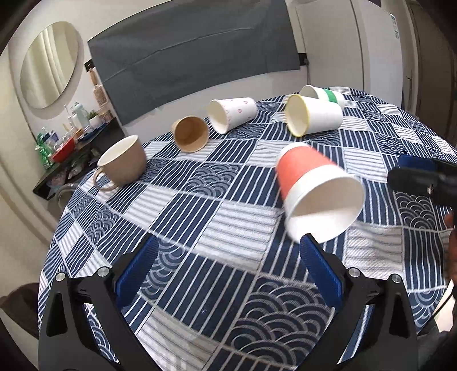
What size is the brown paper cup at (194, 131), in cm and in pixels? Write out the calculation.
Real size ≈ 6.9 cm
Opposite edges: (175, 141), (207, 125)
Apparent size = sqrt((207 - 175)^2 + (141 - 125)^2) = 36 px
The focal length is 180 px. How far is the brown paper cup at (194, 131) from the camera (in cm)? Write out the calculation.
Depth = focal length * real size / apparent size = 180 * 6.9 / 36 = 34.5 cm
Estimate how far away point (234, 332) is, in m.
0.105
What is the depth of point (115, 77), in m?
0.671
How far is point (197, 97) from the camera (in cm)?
87.4
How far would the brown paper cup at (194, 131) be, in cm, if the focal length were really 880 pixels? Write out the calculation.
Depth = focal length * real size / apparent size = 880 * 6.9 / 36 = 168.7 cm
